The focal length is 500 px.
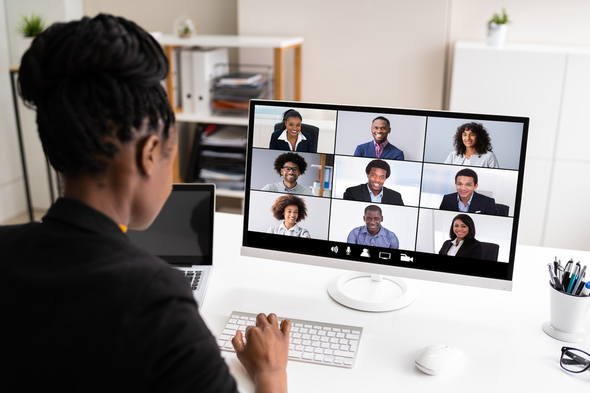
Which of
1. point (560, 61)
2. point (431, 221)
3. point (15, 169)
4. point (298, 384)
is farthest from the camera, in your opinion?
point (15, 169)

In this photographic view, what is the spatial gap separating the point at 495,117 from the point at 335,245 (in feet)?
1.49

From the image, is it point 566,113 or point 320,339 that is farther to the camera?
point 566,113

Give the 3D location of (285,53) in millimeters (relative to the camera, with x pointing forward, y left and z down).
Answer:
(2732, 54, -789)

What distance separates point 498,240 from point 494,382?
12.0 inches

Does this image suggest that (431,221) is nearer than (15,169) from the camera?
Yes

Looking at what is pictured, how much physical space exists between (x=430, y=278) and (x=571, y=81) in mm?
1625

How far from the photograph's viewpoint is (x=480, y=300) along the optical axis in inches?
48.3

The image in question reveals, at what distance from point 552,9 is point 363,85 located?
0.99 metres

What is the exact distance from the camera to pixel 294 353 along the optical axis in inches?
39.6

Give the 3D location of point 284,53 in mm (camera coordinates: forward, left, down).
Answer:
(2727, 57, -787)

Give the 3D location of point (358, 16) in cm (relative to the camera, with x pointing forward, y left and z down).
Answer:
(257, -33, -93)

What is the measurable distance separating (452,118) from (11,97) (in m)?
3.05

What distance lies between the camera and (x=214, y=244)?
1.51m

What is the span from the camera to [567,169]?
2375 millimetres

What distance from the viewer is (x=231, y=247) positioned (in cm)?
149

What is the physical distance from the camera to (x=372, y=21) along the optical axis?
256 cm

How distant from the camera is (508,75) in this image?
2.30m

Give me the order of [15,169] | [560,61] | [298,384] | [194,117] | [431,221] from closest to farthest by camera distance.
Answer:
[298,384] < [431,221] < [560,61] < [194,117] < [15,169]

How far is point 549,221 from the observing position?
2461 millimetres

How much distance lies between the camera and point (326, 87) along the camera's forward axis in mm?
2734

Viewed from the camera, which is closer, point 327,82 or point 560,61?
point 560,61

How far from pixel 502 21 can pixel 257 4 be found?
49.0 inches
